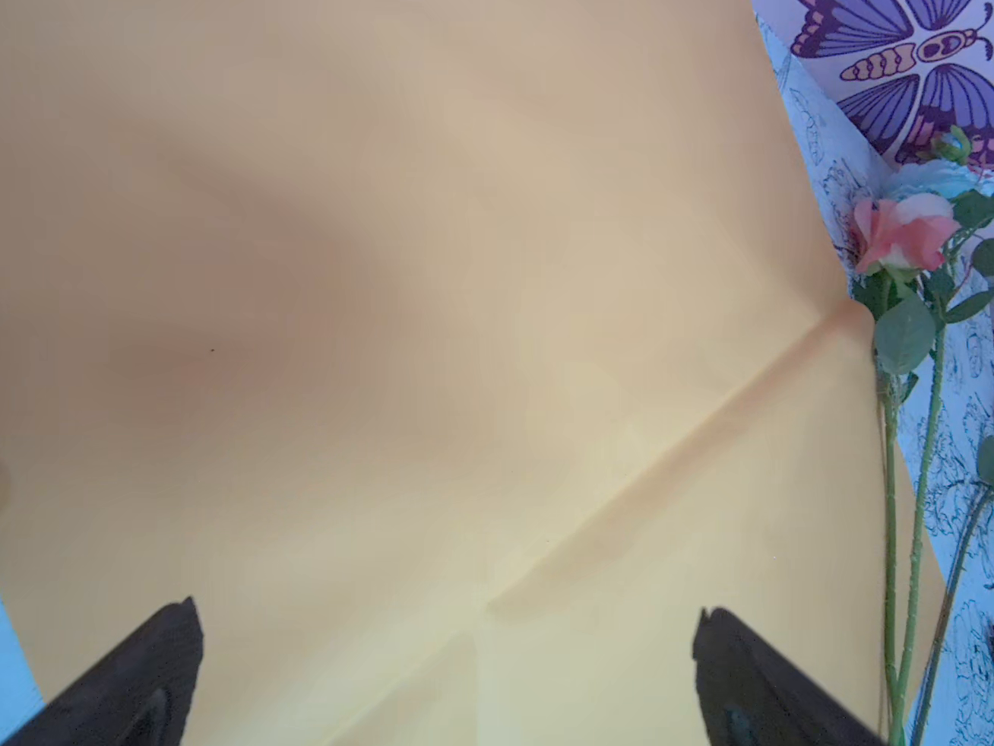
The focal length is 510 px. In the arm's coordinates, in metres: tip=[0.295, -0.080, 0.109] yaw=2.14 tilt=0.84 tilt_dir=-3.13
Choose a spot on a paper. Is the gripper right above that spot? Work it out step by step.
Paper: at (419, 366)
Spot straight below the gripper: (289, 561)
Offset right in the picture ≈ 0.049 m
Offset up in the picture ≈ 0.068 m
Picture right, in the arm's axes = (cos(yaw), sin(yaw)) = (cos(2.14), sin(2.14)) = (-0.539, 0.842)
Picture up, in the arm's axes = (-sin(yaw), cos(yaw)) = (-0.842, -0.539)
Move = offset right · picture right + offset up · picture up = 0.049 · (-0.539, 0.842) + 0.068 · (-0.842, -0.539) = (-0.084, 0.005) m
New position = tip + move = (0.295, -0.080) + (-0.084, 0.005) = (0.211, -0.075) m
Distance to move = √((-0.084)² + 0.005²) = 0.084 m
Lined up (within 0.02 m)? 0.084 ≥ 0.02, so no
